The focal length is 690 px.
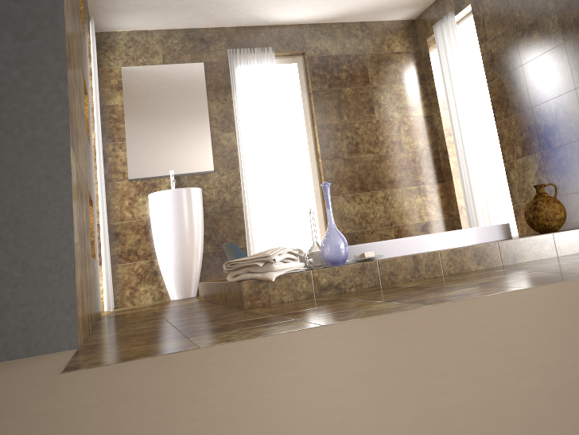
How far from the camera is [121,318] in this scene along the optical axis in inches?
169

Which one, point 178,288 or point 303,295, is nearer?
point 303,295

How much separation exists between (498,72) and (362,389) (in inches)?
205

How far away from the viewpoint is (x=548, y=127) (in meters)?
5.17

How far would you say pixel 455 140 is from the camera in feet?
21.6

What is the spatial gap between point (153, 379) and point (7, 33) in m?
1.67

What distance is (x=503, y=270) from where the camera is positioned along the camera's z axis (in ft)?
10.5

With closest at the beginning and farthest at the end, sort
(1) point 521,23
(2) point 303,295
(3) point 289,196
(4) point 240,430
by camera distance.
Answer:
(4) point 240,430 < (2) point 303,295 < (1) point 521,23 < (3) point 289,196

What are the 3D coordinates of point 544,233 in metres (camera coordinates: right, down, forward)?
(1.43, 0.09, 3.89)

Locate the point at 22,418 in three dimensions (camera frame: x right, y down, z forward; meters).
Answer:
(-0.43, 0.32, 1.26)

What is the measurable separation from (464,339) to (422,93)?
6.06 m

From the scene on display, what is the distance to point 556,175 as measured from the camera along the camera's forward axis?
5.19 meters

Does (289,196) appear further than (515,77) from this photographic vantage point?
Yes

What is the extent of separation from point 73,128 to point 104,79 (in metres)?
3.78

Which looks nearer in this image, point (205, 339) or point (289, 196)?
point (205, 339)

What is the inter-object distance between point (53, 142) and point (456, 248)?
202cm

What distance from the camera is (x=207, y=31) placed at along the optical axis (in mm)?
6643

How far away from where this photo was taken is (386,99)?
276 inches

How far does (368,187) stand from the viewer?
6.87m

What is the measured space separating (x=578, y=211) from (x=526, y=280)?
2861mm

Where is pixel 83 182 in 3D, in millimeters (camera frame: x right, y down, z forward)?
(-984, -177, 3397)

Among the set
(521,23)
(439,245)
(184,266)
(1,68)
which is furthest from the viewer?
(184,266)

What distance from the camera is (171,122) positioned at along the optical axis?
21.3 ft
